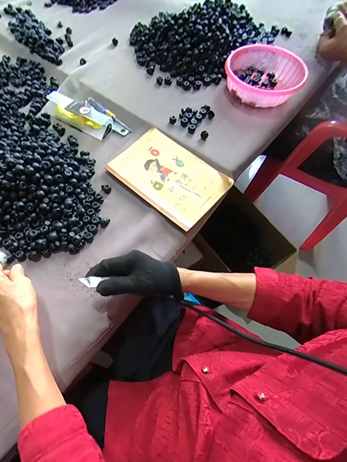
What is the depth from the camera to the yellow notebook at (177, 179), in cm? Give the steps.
Opposite edges: (130, 145), (212, 207)
Physical size parallel to the image plane: about 19.6 cm
Size in pixels = sqrt((212 - 130)^2 + (207 - 145)^2) = 103 px
Focal length: about 240 px
Distance from the camera = focal length * physical size / size in pixels = 240 * 19.6 / 103 = 45.7 cm
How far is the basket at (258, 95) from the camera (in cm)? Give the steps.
Opposite edges: (225, 72), (308, 72)
Physical size parallel to the image plane: about 18.1 cm
Size in pixels = 308 - 225 = 83 px
Distance from the camera = focal length * physical size / size in pixels = 240 * 18.1 / 83 = 52.3 cm
